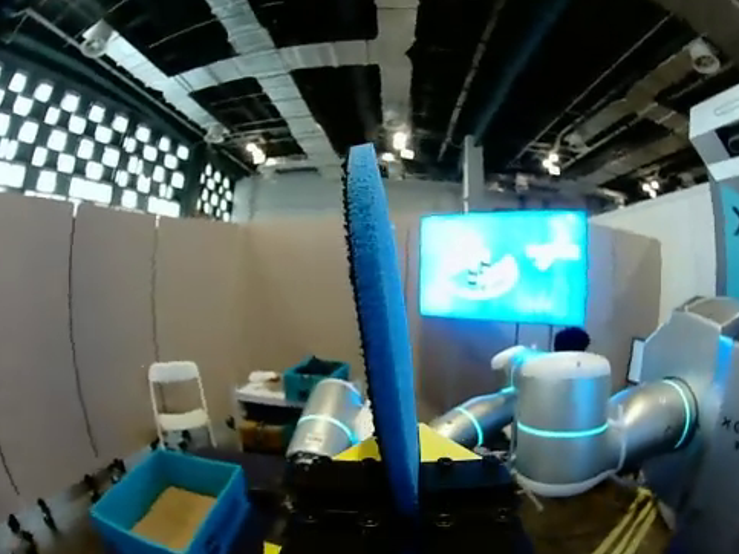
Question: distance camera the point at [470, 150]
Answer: 259.8 in

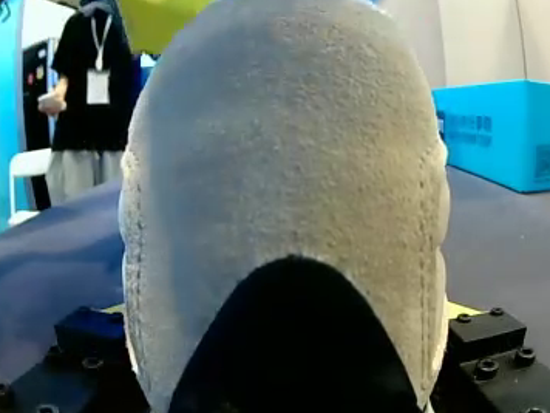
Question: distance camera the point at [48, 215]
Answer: 14.3 in

